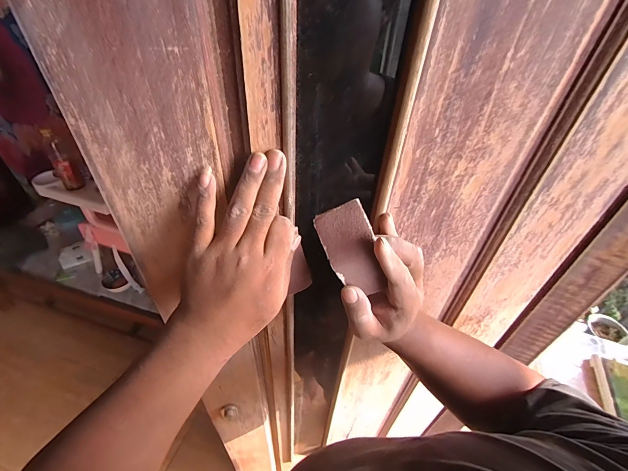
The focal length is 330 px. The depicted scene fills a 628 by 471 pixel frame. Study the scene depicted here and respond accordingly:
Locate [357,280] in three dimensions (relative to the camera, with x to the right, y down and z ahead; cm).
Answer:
(4.1, 4.3, 30.8)

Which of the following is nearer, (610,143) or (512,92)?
(512,92)

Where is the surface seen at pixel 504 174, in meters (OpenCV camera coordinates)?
(0.179, -0.057, 0.307)

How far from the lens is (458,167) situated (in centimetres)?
29.7

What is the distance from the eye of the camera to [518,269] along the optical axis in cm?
40.3

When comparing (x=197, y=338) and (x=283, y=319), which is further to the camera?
(x=283, y=319)

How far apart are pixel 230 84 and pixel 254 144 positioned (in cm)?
4.5

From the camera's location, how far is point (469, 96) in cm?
25.4

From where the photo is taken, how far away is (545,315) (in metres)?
0.506

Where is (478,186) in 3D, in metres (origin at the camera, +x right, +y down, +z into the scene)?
(0.159, -0.047, 0.316)

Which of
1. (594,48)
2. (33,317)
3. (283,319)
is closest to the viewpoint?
(594,48)

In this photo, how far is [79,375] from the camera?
57.59 inches

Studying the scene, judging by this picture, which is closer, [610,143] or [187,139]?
[187,139]

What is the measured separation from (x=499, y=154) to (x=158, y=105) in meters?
0.281

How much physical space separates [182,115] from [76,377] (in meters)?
1.709

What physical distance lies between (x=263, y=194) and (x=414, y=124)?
0.136 m

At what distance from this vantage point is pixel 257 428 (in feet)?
2.243

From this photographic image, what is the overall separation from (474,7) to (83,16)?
0.788 ft

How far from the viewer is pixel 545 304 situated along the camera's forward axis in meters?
0.493

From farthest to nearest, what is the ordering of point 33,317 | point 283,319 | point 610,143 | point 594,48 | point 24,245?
point 33,317 > point 24,245 > point 283,319 > point 610,143 > point 594,48

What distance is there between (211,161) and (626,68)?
1.052 feet

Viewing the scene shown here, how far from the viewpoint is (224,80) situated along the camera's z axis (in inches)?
9.21

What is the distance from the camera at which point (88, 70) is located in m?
0.210
